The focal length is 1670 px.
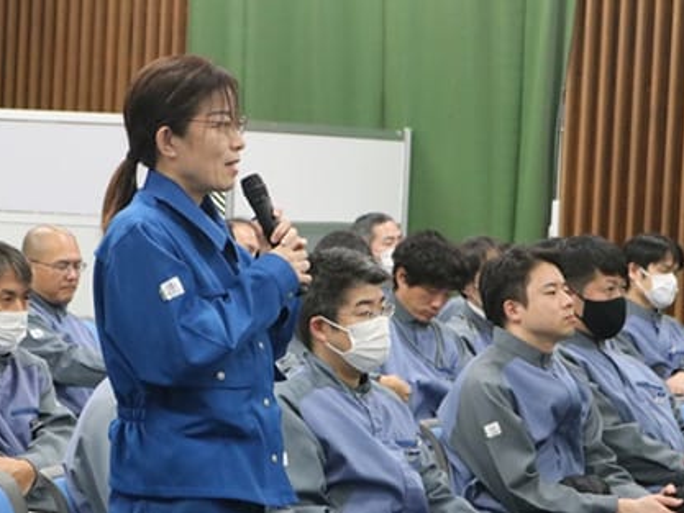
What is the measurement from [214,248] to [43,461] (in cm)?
205

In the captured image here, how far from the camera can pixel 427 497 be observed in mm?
3995

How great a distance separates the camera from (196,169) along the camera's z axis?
2684 mm

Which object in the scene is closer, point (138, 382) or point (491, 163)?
point (138, 382)

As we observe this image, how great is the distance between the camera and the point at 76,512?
390cm

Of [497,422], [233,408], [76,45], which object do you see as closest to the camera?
[233,408]

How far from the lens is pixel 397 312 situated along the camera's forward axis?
243 inches

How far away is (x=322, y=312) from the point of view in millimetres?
3973

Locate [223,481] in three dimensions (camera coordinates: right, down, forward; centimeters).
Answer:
(-18, 35, 261)

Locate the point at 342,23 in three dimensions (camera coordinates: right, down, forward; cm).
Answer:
(0, -138, 994)

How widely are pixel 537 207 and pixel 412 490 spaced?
5504 mm

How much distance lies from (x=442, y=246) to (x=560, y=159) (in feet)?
11.8

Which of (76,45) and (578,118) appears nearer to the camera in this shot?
(578,118)

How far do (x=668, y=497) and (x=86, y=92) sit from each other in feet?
23.6

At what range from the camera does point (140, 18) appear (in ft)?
34.7

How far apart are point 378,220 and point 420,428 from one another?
124 inches

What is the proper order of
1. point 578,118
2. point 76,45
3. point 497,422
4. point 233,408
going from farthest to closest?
point 76,45 > point 578,118 > point 497,422 > point 233,408

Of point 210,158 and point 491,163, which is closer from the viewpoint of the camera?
point 210,158

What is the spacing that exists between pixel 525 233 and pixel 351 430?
554 centimetres

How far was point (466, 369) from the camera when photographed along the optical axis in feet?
14.4

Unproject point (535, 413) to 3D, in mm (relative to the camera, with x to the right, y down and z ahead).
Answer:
(497, 405, 4335)

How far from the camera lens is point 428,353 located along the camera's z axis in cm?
623

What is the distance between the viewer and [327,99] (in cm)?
1001
